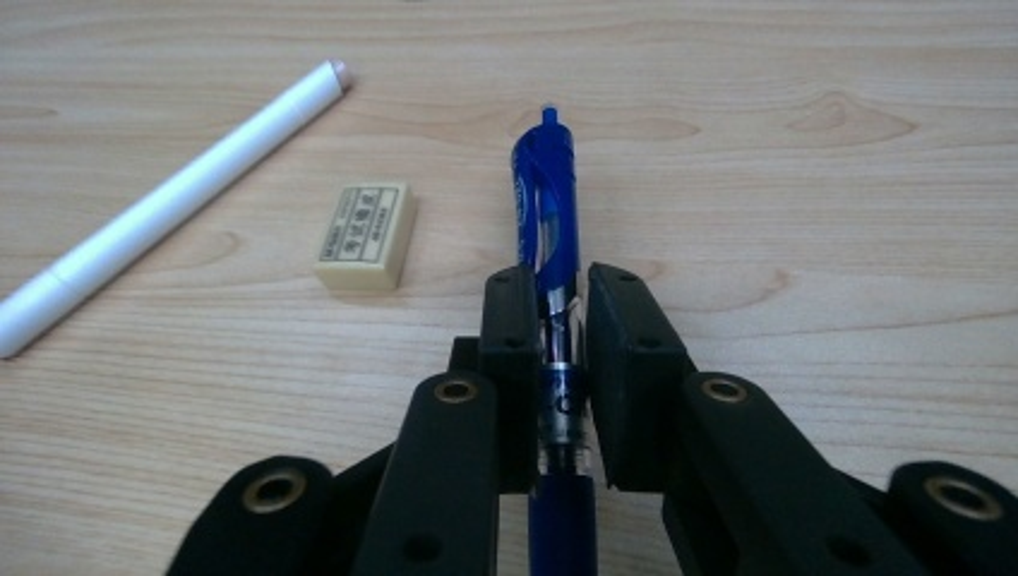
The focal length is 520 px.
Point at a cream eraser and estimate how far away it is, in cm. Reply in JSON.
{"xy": [366, 236], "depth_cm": 14.9}
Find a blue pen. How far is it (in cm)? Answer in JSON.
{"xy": [543, 205], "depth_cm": 11.4}
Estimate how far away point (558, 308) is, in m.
0.102
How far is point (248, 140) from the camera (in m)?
0.183
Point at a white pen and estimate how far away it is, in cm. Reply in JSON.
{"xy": [181, 190], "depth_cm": 17.2}
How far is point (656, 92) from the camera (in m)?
0.188
